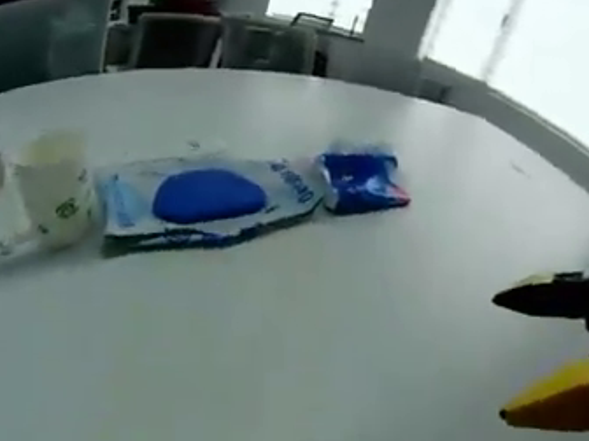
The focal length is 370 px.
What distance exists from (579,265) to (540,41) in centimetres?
229.0

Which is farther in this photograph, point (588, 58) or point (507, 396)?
point (588, 58)

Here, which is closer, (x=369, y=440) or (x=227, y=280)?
(x=369, y=440)

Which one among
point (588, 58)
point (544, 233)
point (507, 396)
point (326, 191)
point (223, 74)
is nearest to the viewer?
point (507, 396)

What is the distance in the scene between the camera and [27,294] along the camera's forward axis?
0.230 meters

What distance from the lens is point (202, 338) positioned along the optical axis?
22.8 centimetres

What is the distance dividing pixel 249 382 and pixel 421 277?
191 millimetres

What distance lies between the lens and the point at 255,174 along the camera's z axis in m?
0.416

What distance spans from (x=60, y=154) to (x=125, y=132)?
25.9 cm

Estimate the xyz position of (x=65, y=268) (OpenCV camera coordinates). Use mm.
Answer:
(-186, 27, 260)

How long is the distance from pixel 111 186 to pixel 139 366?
0.643 feet

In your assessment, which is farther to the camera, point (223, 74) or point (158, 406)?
point (223, 74)

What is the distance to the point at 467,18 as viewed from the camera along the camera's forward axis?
2410 mm

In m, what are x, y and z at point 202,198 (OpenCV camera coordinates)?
(-0.086, -0.023, 0.344)

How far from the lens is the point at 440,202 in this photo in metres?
0.470

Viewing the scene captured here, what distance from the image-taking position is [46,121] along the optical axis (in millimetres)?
526

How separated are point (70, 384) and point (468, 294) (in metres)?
0.333

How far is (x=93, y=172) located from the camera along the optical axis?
15.28 inches

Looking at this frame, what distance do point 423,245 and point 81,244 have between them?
32.8 centimetres

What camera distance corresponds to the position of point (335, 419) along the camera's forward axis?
19.4 cm

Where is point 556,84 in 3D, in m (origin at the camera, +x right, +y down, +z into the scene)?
(1.609, -1.005, 1.858)

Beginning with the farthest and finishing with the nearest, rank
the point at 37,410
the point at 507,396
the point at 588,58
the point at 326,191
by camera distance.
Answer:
the point at 588,58 > the point at 326,191 > the point at 507,396 > the point at 37,410

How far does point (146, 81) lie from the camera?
755 mm
